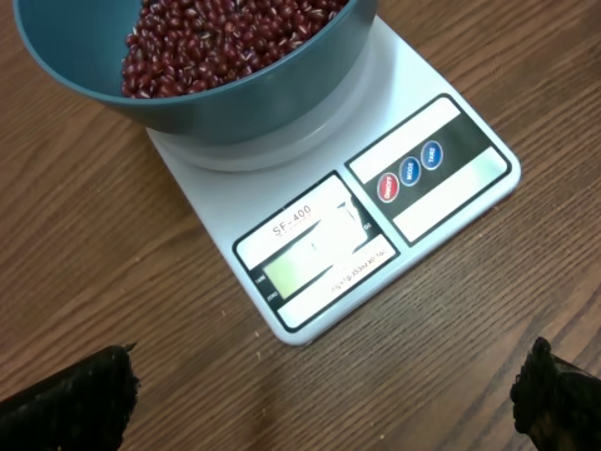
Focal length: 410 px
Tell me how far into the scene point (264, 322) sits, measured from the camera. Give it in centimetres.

roughly 21.9 centimetres

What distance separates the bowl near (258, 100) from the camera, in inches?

roughly 6.3 inches

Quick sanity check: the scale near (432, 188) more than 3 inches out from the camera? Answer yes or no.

yes

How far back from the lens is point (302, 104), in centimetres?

roughly 18.2 centimetres

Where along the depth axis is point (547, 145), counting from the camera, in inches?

roughly 8.4 inches

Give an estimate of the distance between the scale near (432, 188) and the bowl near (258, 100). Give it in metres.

roughly 0.098 metres

